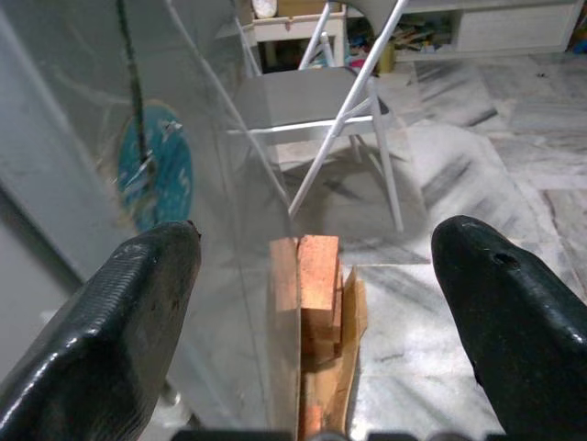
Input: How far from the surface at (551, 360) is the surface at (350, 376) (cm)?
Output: Just about 76.4 cm.
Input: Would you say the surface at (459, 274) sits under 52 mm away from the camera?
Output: no
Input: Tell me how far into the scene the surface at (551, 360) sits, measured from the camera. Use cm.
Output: Somewhere near 6.0 cm.
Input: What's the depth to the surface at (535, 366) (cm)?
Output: Estimated at 6.3 cm.
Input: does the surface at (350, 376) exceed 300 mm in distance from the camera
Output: yes
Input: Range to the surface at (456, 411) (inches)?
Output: The surface at (456, 411) sits about 29.7 in away.
